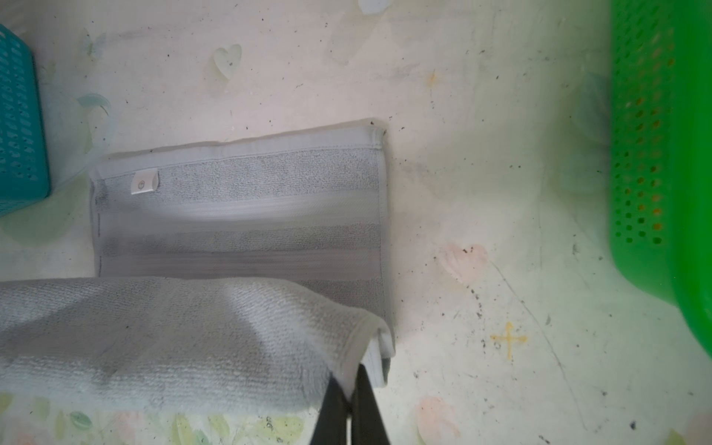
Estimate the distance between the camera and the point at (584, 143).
18.9 cm
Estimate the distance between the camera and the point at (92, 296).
18.4 cm
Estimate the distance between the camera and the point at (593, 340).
18.6 cm
